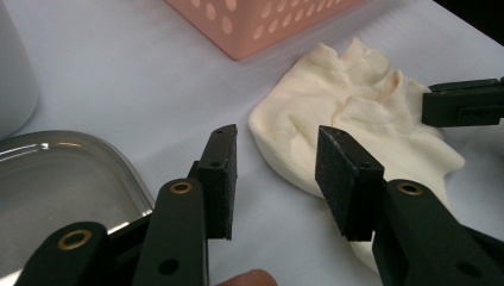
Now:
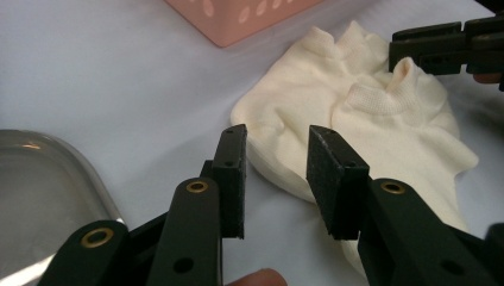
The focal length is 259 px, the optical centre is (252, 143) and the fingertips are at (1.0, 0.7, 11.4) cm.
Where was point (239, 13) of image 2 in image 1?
[254, 31]
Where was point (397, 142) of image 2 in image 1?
[391, 148]
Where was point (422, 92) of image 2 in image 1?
[410, 102]
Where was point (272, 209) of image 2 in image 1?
[288, 206]
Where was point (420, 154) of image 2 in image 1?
[412, 158]
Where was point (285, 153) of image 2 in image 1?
[298, 154]
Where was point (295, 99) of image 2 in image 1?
[305, 107]
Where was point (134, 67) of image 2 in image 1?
[160, 77]
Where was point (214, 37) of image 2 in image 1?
[230, 51]
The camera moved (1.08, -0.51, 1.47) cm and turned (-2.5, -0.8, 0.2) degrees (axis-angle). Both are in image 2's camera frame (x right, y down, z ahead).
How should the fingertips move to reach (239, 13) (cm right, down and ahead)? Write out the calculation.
Match in image 1: (254, 31)
Lens distortion: small
Without the rotation = (254, 31) rotated by (2.5, 0.8, -0.2) degrees = (257, 17)
Disparity in x = 257 - 239 = 18 px
Pixels from centre = 257 - 252 = 5 px
Depth = (focal length * move right - pixels from centre * move ahead) / disparity = (259 * 1.08 - 5 * 1.47) / 18 = (279.72 - 7.35) / 18 = 272.37 / 18 = 15.1 cm
Right of the camera = (x - centre x) * depth / focal length = (239 - 252) * 15.1 / 259 = -0.8 cm
Down from the camera = (y - centre y) * depth / focal length = (13 - 143) * 15.1 / 259 = -7.6 cm
From the fingertips = (right, down, depth) - fingertips = (-0.8, -7.6, 15.1) - (1.0, 0.7, 11.4) = (-1.8, -8.3, 3.7) cm
Between the fingers? no
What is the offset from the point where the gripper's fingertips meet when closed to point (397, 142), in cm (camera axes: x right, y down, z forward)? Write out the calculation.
Match in image 1: (391, 148)
Lens distortion: small
Without the rotation = (391, 148) rotated by (2.5, 0.8, -0.2) degrees = (396, 136)
Disparity in y = 136 - 142 = -6 px, too small to triangulate
Estimated depth: about 13.8 cm
Right of the camera = (x - centre x) * depth / focal length = (397 - 252) * 13.8 / 259 = 7.7 cm
Down from the camera = (y - centre y) * depth / focal length = (142 - 143) * 13.8 / 259 = -0.1 cm
From the fingertips = (right, down, depth) - fingertips = (7.7, -0.1, 13.8) - (1.0, 0.7, 11.4) = (6.7, -0.8, 2.4) cm
Between the fingers? no
